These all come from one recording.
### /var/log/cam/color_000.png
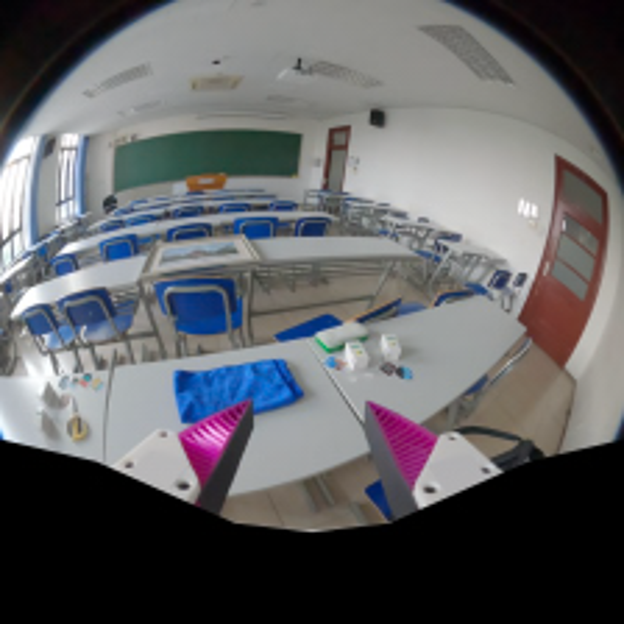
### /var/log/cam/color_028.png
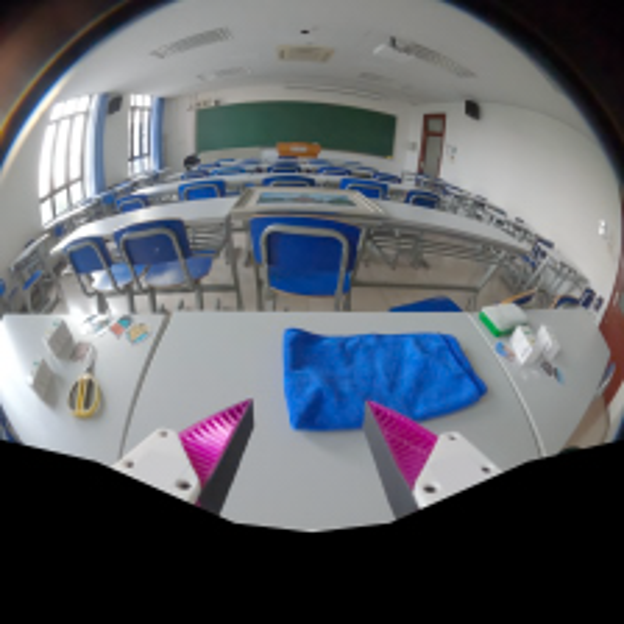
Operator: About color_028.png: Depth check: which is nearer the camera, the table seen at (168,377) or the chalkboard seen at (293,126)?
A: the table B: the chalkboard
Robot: A
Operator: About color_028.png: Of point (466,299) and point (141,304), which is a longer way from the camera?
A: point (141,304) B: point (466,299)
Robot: B
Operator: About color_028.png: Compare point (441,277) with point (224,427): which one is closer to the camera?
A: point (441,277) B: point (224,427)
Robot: B
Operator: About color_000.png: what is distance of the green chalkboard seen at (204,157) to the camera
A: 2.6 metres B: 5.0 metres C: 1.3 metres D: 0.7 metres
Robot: B
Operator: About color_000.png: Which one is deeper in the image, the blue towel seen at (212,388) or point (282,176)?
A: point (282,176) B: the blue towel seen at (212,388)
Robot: A
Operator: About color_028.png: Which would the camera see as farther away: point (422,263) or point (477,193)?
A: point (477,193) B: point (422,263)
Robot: A
